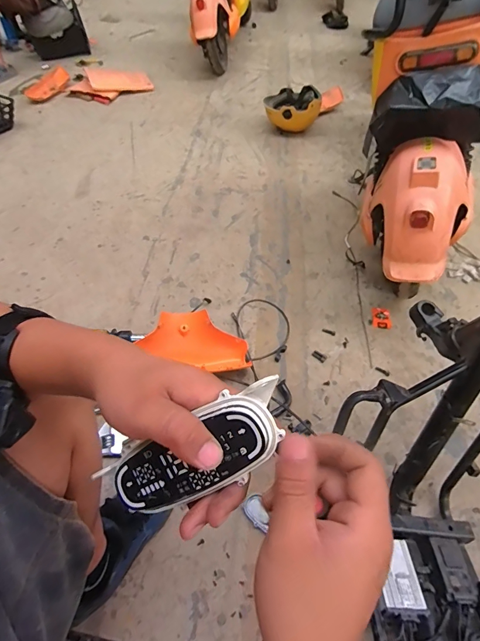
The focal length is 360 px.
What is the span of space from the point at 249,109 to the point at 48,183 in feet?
3.562

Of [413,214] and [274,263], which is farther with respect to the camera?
[274,263]

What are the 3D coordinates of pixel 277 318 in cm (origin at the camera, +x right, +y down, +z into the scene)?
(10.6, -0.6, 103.2)

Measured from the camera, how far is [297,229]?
4.224ft

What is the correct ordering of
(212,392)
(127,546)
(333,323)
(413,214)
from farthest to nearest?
(333,323)
(413,214)
(127,546)
(212,392)

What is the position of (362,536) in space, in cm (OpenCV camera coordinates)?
(6.5, 11.5, 19.2)

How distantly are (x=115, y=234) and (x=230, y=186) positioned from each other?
0.514 m

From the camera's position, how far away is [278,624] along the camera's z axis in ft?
0.626

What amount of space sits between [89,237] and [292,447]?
46.62 inches

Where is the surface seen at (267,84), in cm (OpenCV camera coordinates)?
(16.3, -138.7, 211.7)

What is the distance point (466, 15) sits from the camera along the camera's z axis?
0.734 metres

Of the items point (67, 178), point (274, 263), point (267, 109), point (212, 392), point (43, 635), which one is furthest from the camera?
point (267, 109)

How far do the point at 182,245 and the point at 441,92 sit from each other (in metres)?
0.798

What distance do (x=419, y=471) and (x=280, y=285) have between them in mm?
629

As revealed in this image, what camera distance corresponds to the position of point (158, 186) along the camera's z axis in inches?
55.48

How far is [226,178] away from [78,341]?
4.432 feet

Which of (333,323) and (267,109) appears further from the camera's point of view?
(267,109)

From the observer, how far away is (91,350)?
0.267m

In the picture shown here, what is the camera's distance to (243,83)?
83.11 inches

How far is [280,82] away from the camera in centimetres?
214.3

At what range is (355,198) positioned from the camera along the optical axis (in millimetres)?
1429

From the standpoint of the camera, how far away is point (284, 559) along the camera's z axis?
196mm

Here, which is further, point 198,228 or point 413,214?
point 198,228
